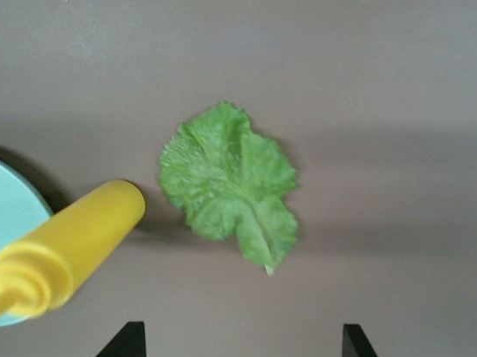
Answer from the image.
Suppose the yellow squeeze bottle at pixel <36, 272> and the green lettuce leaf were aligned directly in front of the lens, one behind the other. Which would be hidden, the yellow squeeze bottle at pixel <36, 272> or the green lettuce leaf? The green lettuce leaf.
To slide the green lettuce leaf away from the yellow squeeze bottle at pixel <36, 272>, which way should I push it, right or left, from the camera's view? Right.
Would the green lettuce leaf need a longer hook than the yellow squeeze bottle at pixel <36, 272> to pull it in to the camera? Yes.
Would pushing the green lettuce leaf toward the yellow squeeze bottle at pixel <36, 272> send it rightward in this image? No.
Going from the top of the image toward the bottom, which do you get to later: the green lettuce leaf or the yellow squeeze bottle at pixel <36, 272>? The yellow squeeze bottle.
